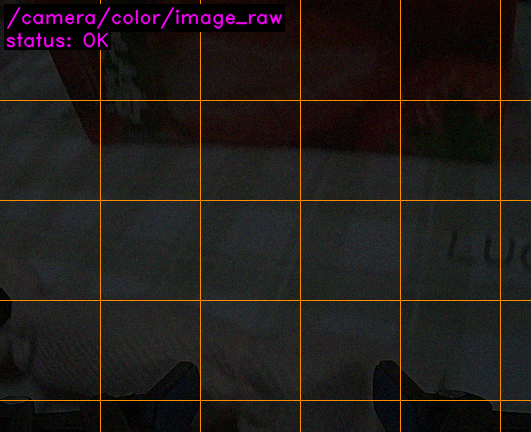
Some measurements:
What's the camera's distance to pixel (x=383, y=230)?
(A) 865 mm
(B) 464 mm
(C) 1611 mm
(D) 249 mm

(D) 249 mm

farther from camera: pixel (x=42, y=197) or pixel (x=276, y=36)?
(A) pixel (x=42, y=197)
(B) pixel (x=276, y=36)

(A) pixel (x=42, y=197)

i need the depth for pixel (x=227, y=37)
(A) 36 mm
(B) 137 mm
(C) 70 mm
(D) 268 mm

(D) 268 mm

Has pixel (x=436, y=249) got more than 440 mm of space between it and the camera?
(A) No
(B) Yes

(A) No

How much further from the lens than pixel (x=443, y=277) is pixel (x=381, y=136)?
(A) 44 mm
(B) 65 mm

(B) 65 mm

